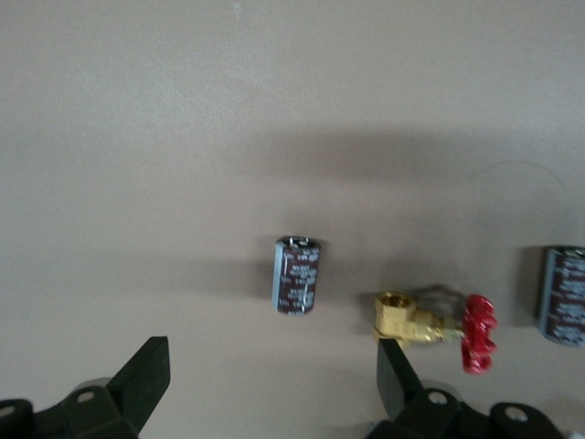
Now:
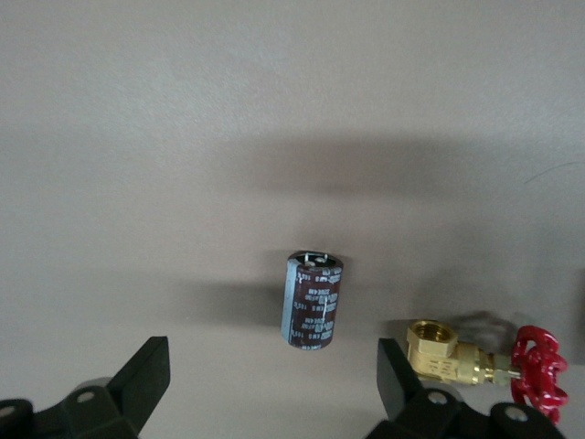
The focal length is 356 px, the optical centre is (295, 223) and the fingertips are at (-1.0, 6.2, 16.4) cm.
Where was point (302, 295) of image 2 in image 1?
[287, 271]
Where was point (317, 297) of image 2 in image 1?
[299, 272]
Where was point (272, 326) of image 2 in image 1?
[264, 298]
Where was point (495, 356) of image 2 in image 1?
[445, 319]
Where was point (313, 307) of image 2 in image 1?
[296, 280]
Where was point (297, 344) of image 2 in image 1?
[284, 310]
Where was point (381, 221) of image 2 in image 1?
[353, 210]
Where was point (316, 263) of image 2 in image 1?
[299, 246]
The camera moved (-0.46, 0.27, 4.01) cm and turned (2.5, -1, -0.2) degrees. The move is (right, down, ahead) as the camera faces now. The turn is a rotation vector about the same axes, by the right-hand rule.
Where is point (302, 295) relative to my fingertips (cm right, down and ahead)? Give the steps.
Same point in image 1: (287, 271)
Lens distortion: small
Corrected for the turn = (287, 271) rotated by (-2.5, 1, 0.2) degrees = (293, 287)
Disparity in x = 293 - 302 = -9 px, too small to triangulate
Estimated depth ~ 18.2 cm
Right of the camera = (x - centre x) * depth / focal length = (302 - 295) * 18.2 / 356 = 0.4 cm
Down from the camera = (y - centre y) * depth / focal length = (295 - 223) * 18.2 / 356 = 3.7 cm
From the fingertips = (right, down, depth) - fingertips = (0.4, 3.7, 18.2) - (-1.0, 6.2, 16.4) = (1.4, -2.5, 1.8) cm
Between the fingers? no
